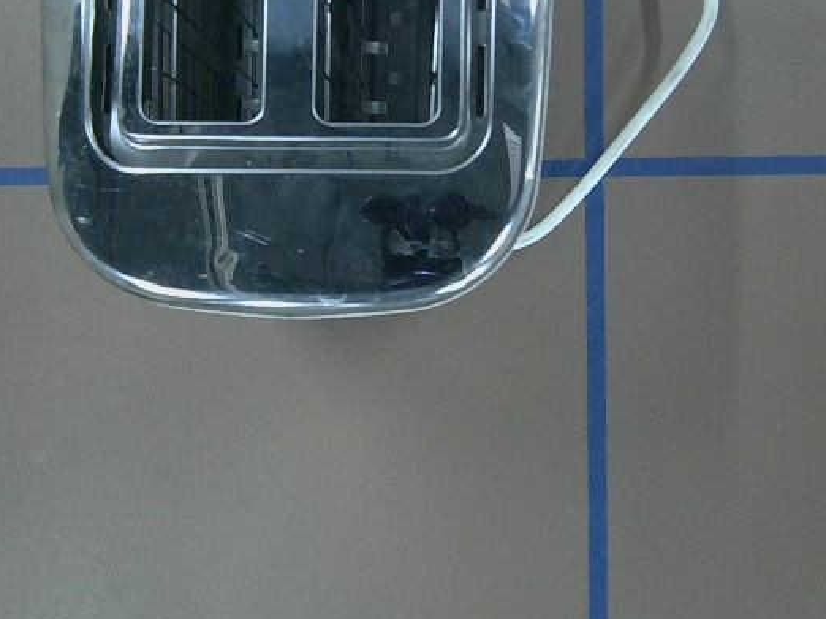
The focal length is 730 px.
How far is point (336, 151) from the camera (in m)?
0.22
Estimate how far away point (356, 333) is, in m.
0.40
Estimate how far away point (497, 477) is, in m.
0.40
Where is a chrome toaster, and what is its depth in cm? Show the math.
Position in the image: (293, 72)
Edges: (45, 92), (546, 92)
Span in the image = 546 - 45 = 501 px
Actual span ≈ 15.1 cm
Depth = focal length · actual span / span in the image = 730 · 15.1 / 501 = 22.0 cm
